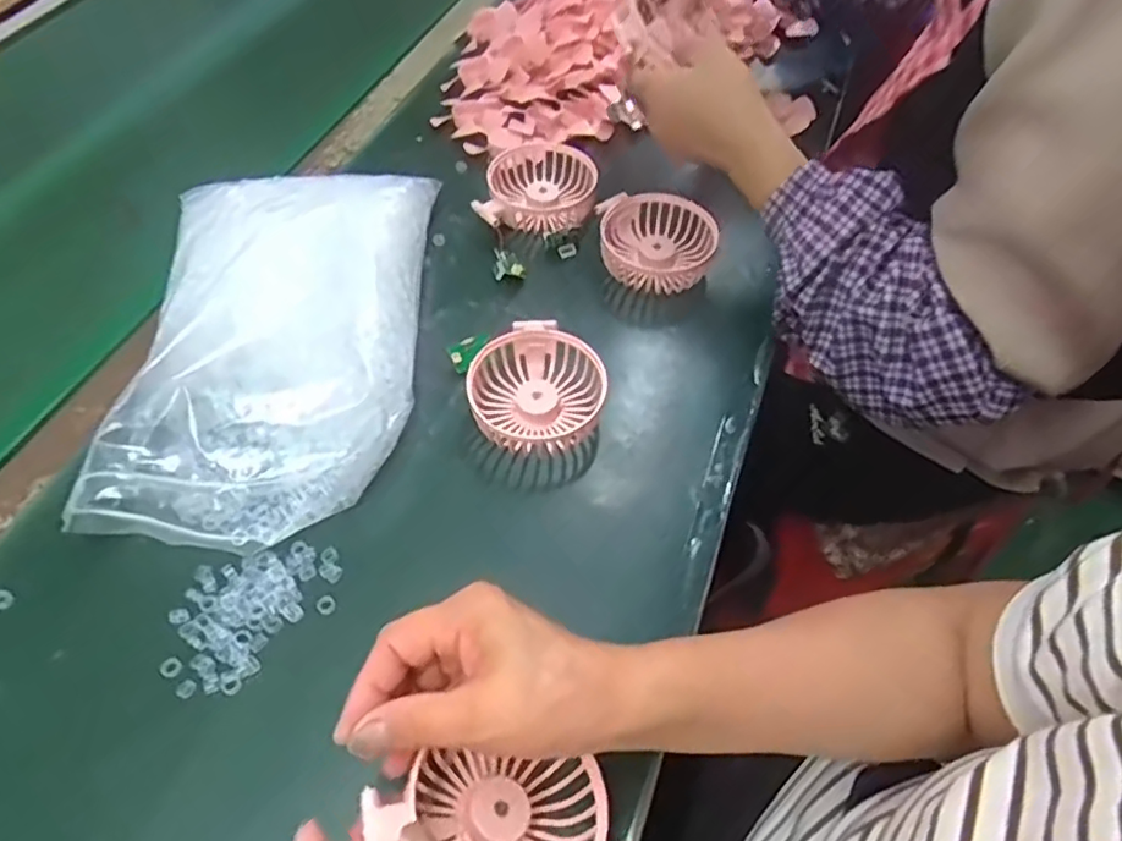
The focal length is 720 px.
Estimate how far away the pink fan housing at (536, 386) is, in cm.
47.4
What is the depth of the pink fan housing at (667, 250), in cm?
56.2
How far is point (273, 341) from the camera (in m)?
0.445
